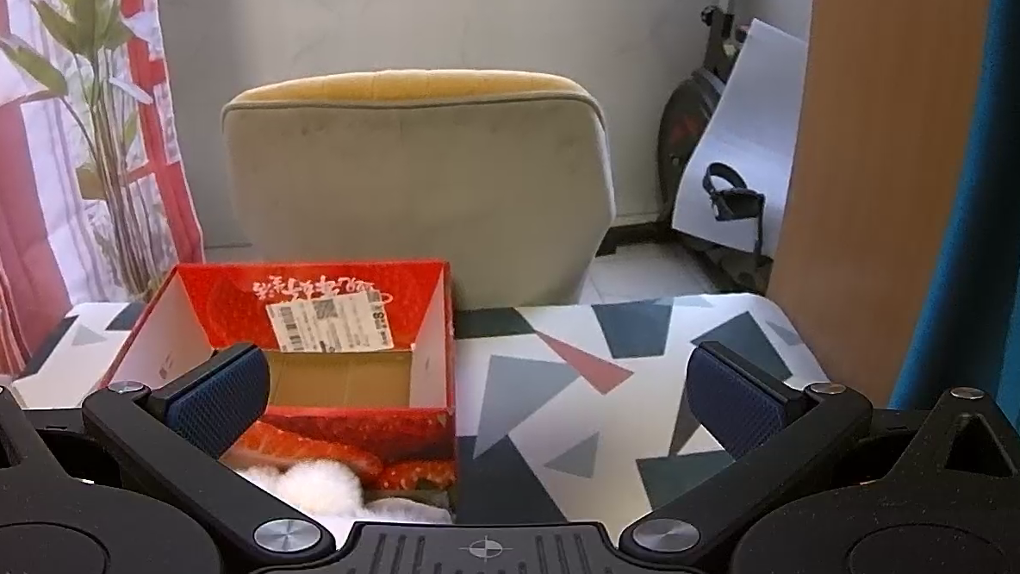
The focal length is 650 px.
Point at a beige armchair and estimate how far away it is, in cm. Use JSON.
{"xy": [417, 180], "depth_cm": 67.1}
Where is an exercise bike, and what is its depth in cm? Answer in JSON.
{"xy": [718, 71], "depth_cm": 156.8}
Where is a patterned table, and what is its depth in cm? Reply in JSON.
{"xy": [559, 385], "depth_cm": 66.6}
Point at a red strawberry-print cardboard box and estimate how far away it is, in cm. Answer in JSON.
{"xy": [440, 327], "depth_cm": 58.7}
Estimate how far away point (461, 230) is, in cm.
72.2
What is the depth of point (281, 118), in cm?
62.2
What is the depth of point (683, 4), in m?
1.87
